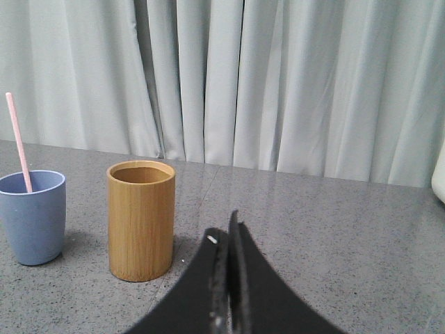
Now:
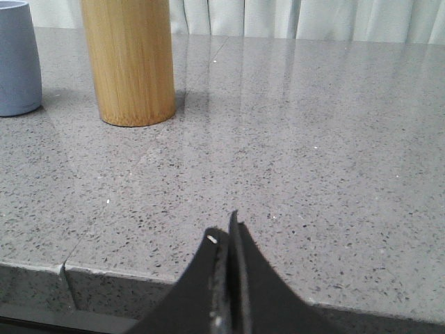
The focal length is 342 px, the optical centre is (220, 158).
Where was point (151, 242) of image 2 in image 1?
out of view
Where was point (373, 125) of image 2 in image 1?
[332, 286]
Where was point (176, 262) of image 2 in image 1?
out of view
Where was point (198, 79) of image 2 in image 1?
[192, 221]
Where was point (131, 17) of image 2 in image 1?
[146, 206]
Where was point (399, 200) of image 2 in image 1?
out of view
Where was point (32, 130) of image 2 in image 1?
[53, 283]
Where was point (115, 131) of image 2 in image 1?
[121, 287]
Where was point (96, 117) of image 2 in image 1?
[107, 268]
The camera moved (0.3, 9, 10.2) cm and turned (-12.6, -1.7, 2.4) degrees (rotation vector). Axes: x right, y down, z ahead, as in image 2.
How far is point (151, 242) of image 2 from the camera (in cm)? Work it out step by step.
Match in image 1: out of view, so can't triangulate
Depth ≈ 20.7 cm
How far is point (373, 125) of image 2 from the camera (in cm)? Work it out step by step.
Match in image 1: (332, 286)
Lens distortion: small
With the camera's turn undone = (332, 286) rotated by (12.6, 1.7, -2.4) degrees = (341, 202)
Disparity in y = 202 − 125 = 77 px
Pixels from centre = 202 − 158 = 44 px
Depth = (focal length × move down − pixels from centre × move ahead) / disparity = (342 × 9 − 44 × 10.2) / 77 = (3078 − 448.8) / 77 = 2629.2 / 77 = 34.1 cm
